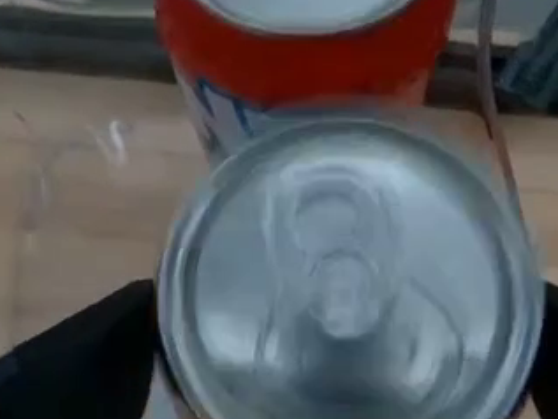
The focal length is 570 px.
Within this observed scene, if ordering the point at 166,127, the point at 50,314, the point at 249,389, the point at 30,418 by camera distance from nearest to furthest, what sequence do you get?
the point at 30,418 < the point at 249,389 < the point at 50,314 < the point at 166,127

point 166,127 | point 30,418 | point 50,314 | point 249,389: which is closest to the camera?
point 30,418

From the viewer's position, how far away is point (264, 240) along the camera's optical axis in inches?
3.44

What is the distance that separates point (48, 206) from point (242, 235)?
0.166 m

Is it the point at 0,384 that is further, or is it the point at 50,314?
the point at 50,314

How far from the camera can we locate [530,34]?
0.231 m

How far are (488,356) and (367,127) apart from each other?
39mm

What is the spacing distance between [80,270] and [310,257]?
0.157m

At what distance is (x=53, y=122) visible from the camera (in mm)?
242

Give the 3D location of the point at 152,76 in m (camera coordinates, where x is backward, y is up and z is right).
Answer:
(-0.247, 0.058, -0.055)

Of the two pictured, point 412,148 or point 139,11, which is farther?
point 139,11

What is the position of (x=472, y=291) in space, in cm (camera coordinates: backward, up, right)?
(-8.6, -1.2, 2.9)

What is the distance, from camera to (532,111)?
0.775 ft

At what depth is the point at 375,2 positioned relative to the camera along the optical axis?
10.7cm

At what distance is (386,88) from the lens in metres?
0.115

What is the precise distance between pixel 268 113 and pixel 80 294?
0.435 ft

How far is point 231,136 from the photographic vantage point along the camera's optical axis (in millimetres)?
130

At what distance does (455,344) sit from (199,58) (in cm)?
7.3

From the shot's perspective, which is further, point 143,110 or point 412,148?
point 143,110

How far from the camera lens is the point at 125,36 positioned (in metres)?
0.246

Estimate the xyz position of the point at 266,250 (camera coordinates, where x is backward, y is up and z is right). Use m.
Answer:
(-0.087, -0.006, -0.002)

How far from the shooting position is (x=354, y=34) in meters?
0.107
